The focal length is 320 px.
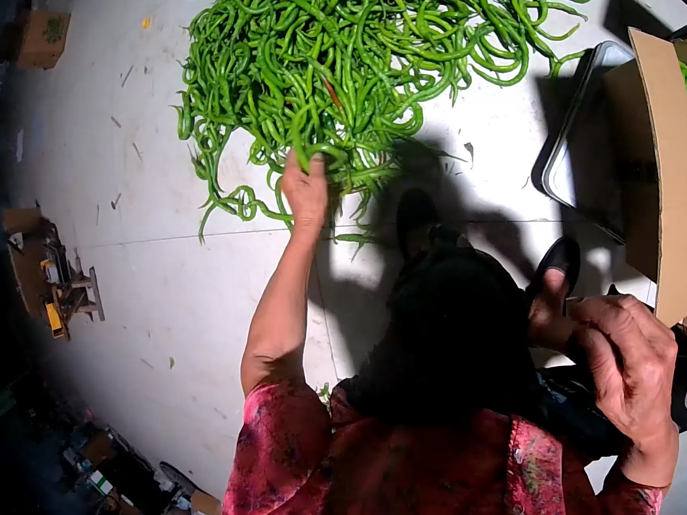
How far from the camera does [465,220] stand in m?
0.593

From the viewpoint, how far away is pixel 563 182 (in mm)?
440

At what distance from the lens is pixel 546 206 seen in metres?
0.542

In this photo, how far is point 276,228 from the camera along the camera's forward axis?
2.444 ft

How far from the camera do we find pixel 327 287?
0.742 meters

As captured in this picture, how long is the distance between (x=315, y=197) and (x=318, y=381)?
1.874ft

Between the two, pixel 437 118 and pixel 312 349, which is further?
pixel 312 349

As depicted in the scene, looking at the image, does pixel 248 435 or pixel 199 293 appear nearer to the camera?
pixel 248 435

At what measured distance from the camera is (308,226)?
451mm

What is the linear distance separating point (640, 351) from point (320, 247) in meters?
0.637

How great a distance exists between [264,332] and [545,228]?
0.562 m

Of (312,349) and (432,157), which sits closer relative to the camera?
(432,157)

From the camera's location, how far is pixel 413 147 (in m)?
0.581

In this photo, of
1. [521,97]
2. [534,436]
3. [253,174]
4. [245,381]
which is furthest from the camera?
[253,174]

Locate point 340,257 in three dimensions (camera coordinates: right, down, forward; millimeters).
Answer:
(-6, 0, 704)

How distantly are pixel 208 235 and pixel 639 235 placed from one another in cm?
99.8

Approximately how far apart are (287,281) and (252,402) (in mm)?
172

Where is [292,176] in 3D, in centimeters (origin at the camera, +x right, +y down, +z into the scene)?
(-7.6, -11.7, 45.2)

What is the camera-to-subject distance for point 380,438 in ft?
0.911

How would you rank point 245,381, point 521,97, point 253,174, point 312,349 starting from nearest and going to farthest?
point 245,381
point 521,97
point 253,174
point 312,349

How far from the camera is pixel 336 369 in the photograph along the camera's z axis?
82.1 centimetres

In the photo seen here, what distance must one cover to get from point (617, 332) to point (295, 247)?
15.47 inches

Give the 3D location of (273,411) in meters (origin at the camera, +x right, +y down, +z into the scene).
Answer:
(-0.074, 0.151, 0.286)
